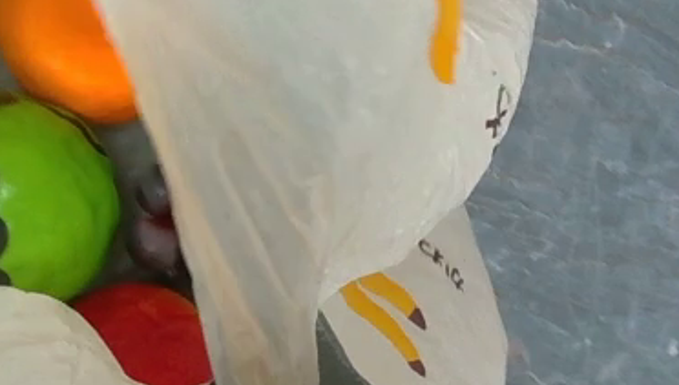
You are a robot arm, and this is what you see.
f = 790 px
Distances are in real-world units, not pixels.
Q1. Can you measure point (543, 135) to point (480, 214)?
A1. Around 5.9 cm.

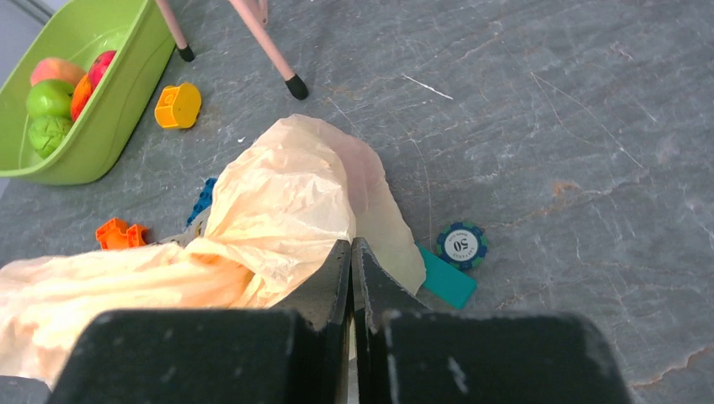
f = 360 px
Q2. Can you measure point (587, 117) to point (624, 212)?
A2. Around 8.8 cm.

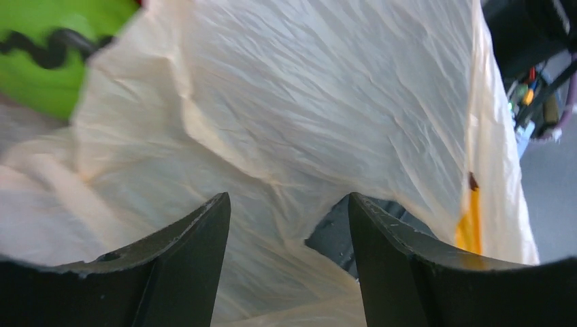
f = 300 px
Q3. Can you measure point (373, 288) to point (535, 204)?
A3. Around 26.8 cm.

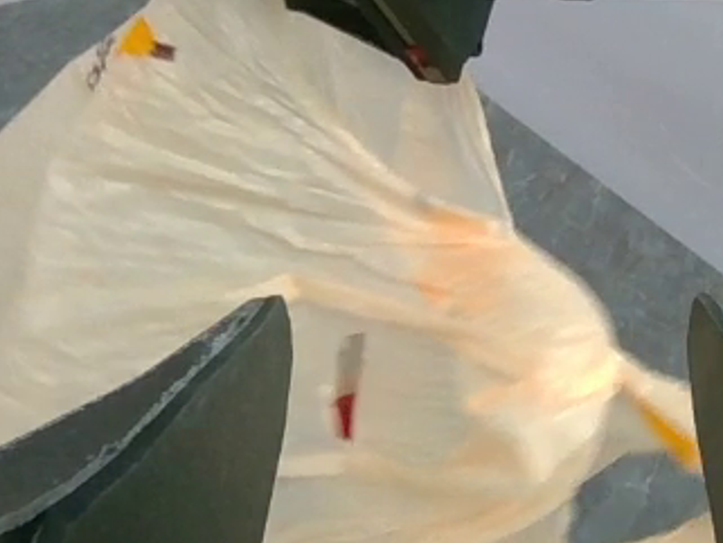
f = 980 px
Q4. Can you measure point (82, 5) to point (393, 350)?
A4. Around 71.1 cm.

